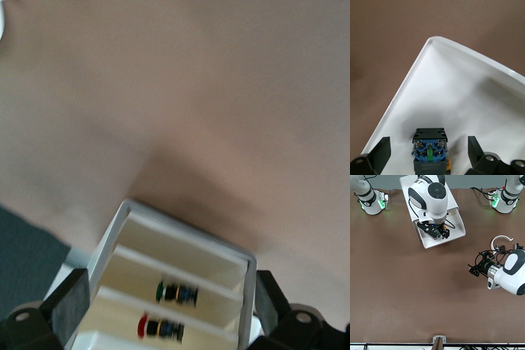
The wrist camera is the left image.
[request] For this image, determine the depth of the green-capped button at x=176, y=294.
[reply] 52.8cm.
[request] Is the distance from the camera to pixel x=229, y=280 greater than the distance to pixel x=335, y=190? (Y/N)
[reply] Y.
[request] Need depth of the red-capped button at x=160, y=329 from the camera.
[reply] 48.5cm.
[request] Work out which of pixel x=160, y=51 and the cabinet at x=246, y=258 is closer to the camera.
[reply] Pixel x=160, y=51.
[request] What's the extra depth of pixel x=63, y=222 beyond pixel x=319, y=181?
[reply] 38.1cm.
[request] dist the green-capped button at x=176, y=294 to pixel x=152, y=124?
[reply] 34.1cm.
